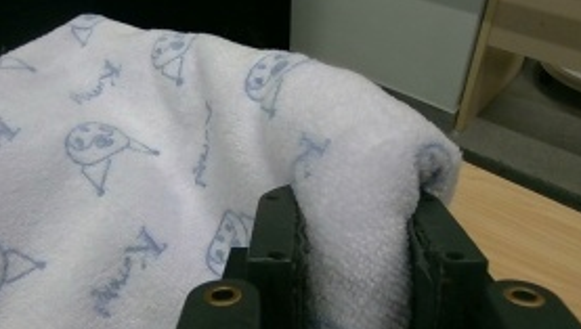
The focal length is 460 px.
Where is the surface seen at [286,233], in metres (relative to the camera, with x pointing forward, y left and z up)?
(0.082, 0.001, -0.013)

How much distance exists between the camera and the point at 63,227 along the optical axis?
0.420ft

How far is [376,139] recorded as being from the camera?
91 millimetres

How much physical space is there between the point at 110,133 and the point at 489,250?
370 mm

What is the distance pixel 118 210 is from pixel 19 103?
53 millimetres

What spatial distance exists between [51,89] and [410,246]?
0.13 metres

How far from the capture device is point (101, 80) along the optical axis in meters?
0.17

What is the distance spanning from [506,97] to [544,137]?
26.5 cm

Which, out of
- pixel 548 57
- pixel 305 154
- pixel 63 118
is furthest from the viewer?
pixel 548 57

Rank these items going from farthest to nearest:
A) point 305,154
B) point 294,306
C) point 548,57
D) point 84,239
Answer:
1. point 548,57
2. point 84,239
3. point 305,154
4. point 294,306

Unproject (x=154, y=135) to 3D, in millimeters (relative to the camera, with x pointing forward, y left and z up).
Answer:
(151, 44, 9)

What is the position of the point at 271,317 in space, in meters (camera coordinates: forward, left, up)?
(0.076, 0.003, -0.026)

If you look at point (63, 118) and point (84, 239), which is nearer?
point (84, 239)

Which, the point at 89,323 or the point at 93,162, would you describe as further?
the point at 93,162

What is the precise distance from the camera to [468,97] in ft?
4.81

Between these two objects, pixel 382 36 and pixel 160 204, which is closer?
pixel 160 204

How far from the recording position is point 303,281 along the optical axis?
0.09 m

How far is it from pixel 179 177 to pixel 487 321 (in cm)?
10.0

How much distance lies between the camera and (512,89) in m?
1.77

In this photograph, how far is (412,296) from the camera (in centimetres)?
8.4

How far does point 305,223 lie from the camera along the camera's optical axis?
0.09m

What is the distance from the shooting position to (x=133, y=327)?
11.4 cm

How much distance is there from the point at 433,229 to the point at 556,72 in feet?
6.17
